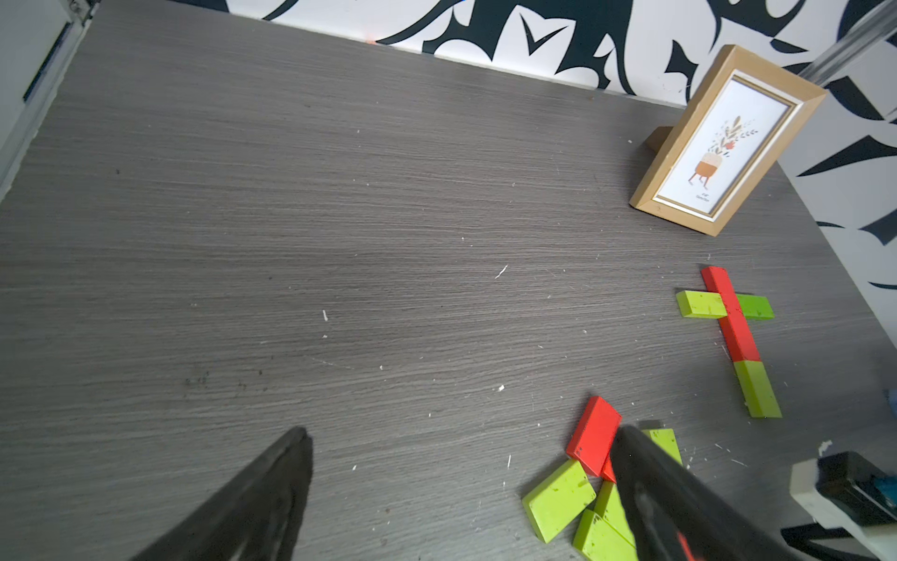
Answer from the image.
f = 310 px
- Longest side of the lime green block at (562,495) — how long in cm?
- 6.2 centimeters
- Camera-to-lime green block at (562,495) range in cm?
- 26.4 centimeters
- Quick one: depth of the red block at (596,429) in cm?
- 29.5 centimeters
